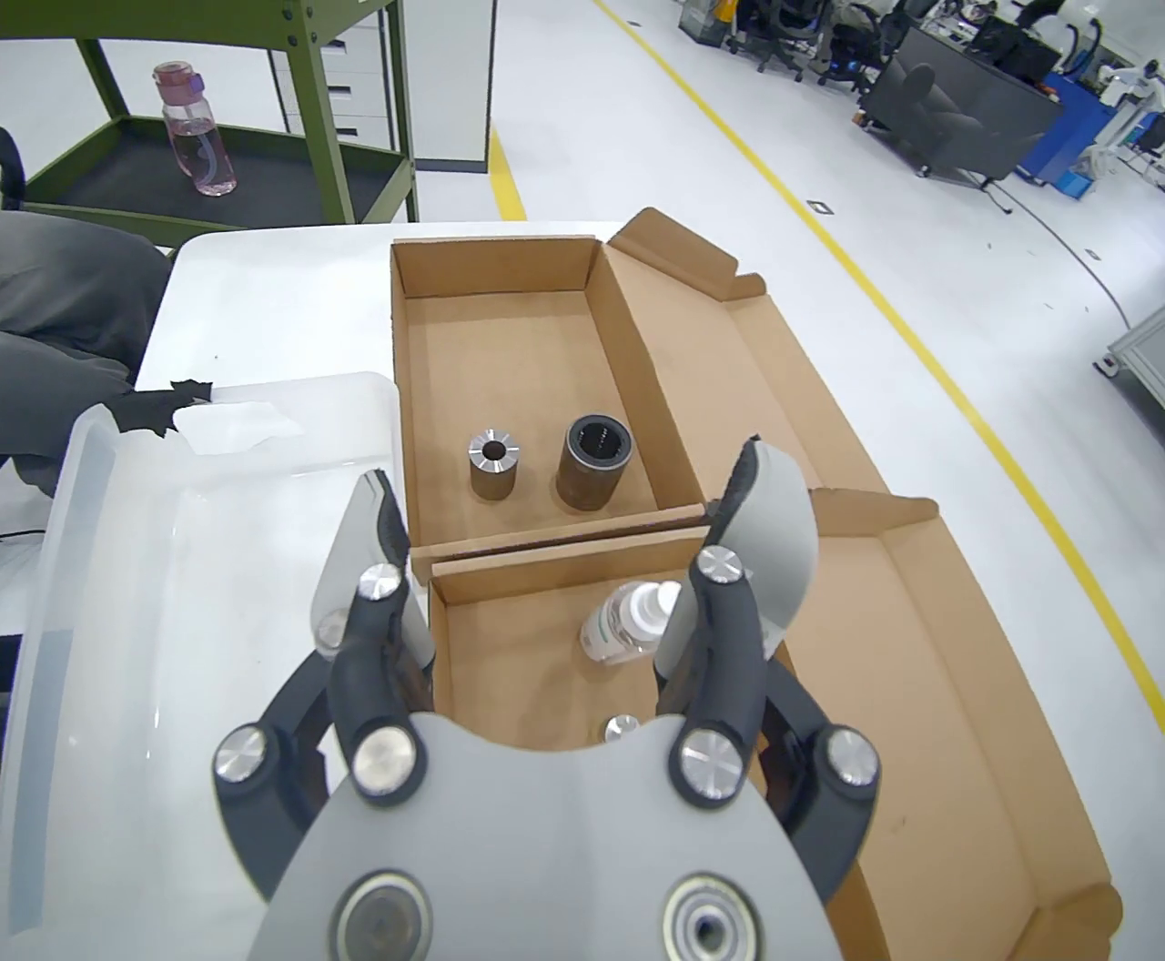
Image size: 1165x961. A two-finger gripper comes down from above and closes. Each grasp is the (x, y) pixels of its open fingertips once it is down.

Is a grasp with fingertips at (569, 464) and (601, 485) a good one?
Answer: No

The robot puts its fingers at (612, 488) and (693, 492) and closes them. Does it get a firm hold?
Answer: No

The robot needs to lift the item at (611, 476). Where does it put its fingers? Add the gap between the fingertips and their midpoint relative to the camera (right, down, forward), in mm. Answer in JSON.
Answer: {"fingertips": [[551, 445], [634, 477]], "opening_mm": 72, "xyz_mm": [18, -1, 352]}

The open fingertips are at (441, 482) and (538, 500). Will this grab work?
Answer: No

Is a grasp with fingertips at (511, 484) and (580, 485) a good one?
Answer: No

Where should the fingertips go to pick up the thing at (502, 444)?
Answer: [[458, 470], [529, 469]]

